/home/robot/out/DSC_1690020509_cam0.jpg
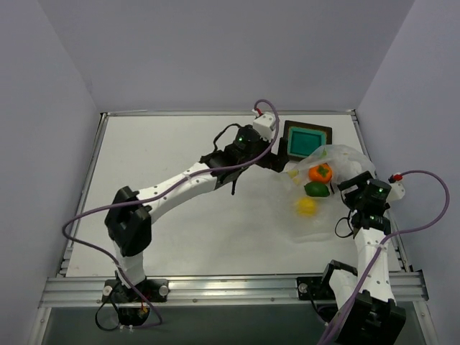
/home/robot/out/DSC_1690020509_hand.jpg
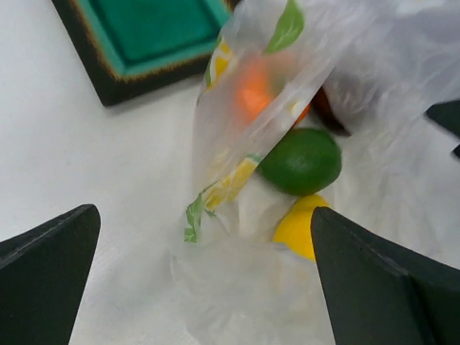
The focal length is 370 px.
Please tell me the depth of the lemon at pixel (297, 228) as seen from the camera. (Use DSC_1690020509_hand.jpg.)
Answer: The distance between the lens and the lemon at pixel (297, 228) is 35.6 centimeters.
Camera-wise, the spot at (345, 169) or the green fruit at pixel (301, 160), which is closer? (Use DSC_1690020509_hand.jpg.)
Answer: Depth-wise, of the spot at (345, 169) and the green fruit at pixel (301, 160), the nearer is the green fruit at pixel (301, 160).
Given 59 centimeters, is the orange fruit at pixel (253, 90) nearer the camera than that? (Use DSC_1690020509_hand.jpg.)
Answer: yes
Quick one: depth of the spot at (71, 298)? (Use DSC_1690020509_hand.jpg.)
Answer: The depth of the spot at (71, 298) is 12.3 centimeters.
